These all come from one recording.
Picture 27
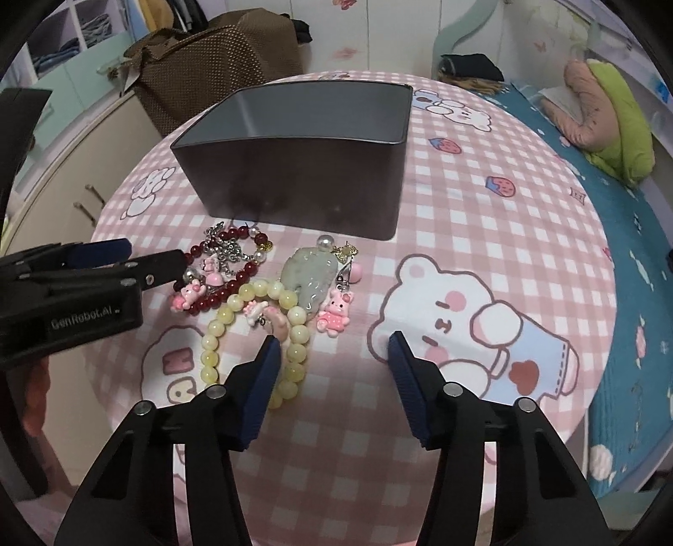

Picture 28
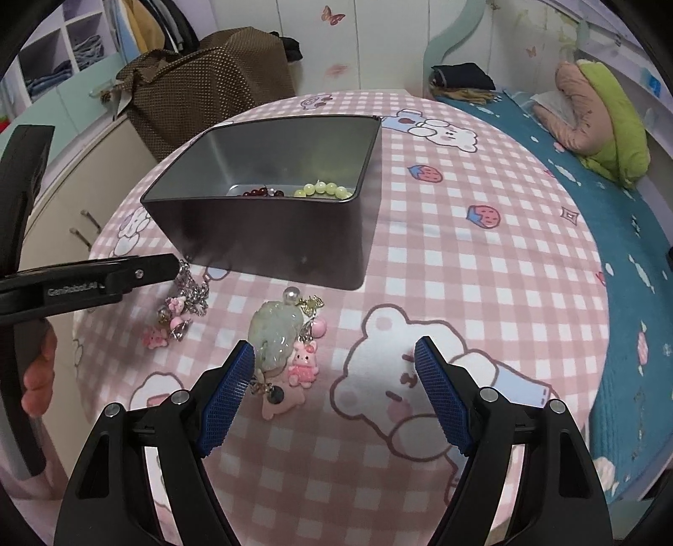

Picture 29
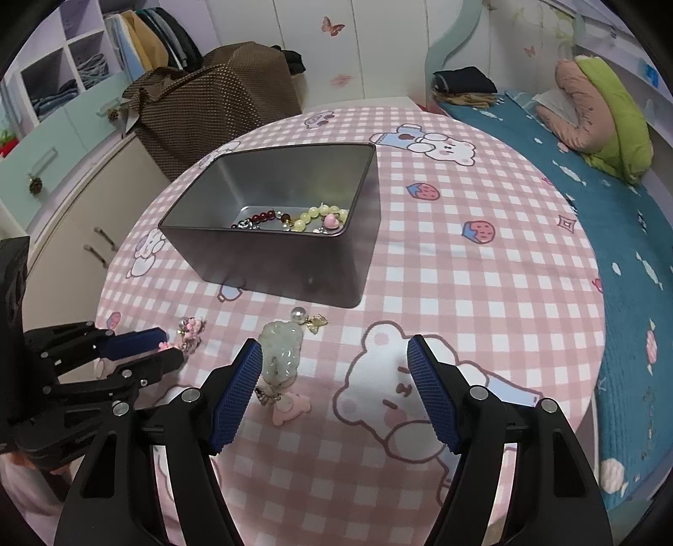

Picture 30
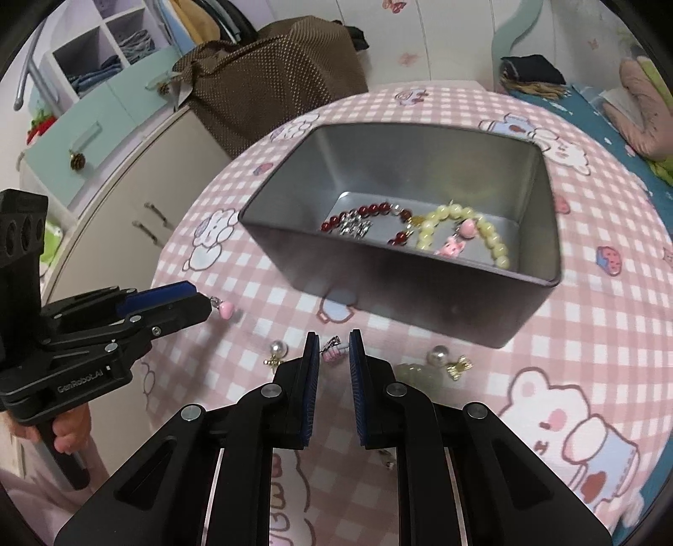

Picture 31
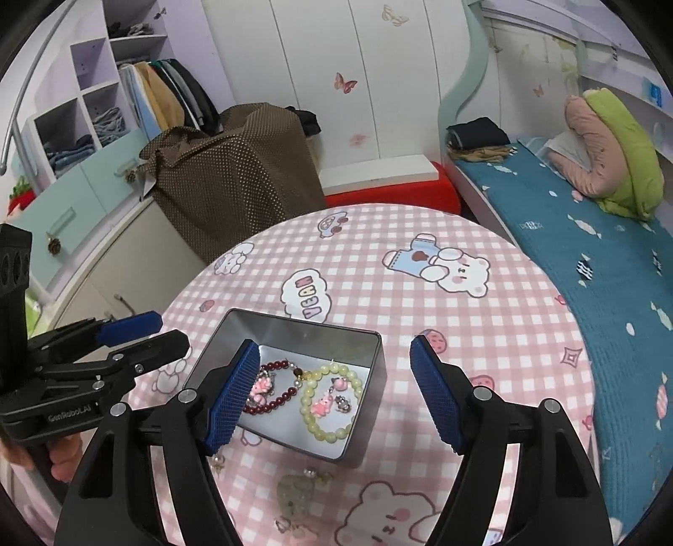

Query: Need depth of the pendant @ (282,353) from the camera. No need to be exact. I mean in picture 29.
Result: 156 millimeters.
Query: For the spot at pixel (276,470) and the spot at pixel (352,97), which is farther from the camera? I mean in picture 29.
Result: The spot at pixel (352,97).
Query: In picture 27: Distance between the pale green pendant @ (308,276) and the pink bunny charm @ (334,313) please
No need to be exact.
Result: 26 millimeters.
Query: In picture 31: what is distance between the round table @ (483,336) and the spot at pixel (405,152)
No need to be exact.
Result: 1453 millimeters.
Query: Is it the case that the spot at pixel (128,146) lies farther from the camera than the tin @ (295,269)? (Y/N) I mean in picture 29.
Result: Y.
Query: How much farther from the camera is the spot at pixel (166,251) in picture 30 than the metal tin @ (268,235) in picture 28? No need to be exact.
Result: 129 millimeters.
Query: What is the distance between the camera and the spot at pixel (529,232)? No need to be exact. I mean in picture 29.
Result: 179 millimeters.
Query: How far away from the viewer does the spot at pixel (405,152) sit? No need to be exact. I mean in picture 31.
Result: 1384 millimeters.
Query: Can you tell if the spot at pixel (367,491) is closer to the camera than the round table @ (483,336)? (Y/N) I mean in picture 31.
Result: Y.
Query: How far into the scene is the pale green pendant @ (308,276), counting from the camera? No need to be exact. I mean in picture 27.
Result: 145 millimeters.
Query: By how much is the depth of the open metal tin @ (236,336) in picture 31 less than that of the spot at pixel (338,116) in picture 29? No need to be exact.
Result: 127 millimeters.
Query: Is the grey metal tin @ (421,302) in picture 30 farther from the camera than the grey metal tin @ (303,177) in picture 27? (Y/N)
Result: N.
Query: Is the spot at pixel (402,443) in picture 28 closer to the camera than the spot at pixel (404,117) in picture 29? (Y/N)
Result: Y.
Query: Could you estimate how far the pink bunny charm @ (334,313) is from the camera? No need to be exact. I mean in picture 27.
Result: 134 millimeters.
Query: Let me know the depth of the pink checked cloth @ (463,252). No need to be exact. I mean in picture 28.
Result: 161 millimeters.
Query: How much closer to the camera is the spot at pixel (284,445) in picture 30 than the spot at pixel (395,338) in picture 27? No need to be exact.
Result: 47 millimeters.
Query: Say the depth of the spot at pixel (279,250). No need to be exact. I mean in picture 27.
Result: 162 millimeters.
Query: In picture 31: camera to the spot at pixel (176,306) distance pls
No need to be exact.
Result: 368 millimeters.
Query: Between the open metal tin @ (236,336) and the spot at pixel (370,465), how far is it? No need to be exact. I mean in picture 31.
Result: 172 millimeters.
